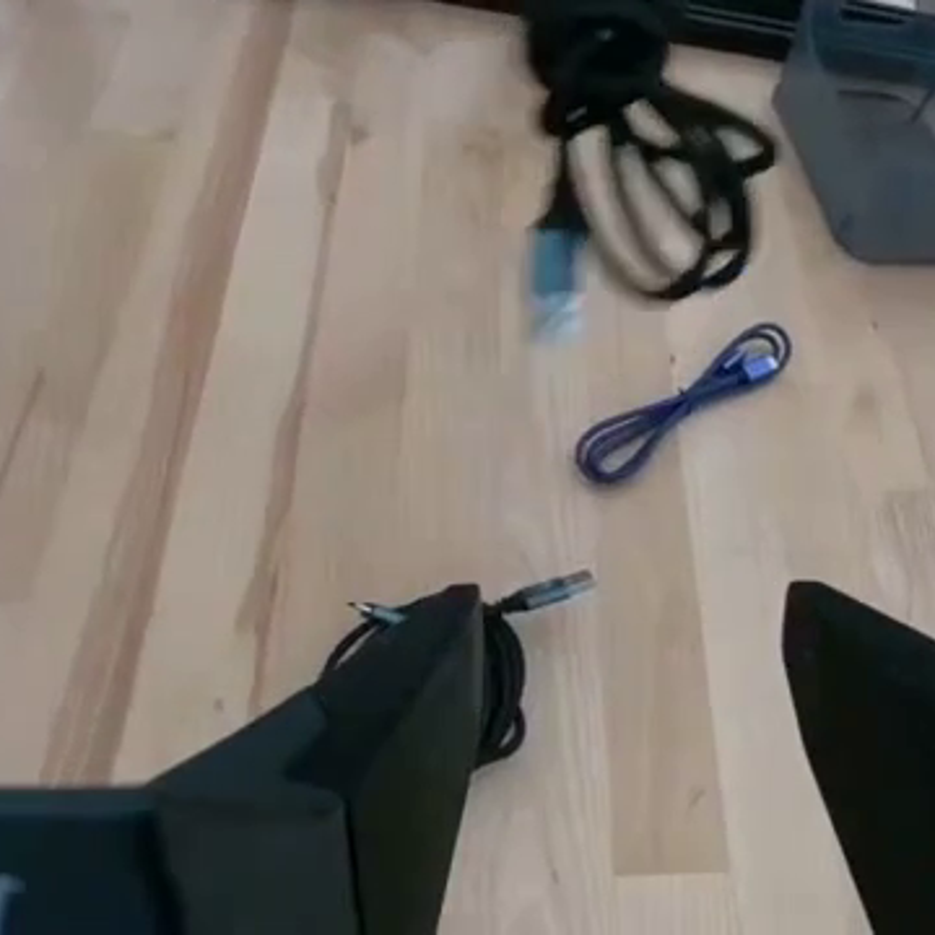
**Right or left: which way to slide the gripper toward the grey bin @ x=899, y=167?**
Right.

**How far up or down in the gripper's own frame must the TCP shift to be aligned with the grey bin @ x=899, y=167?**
5.0 cm up.

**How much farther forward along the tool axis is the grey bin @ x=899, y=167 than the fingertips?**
40.5 cm.

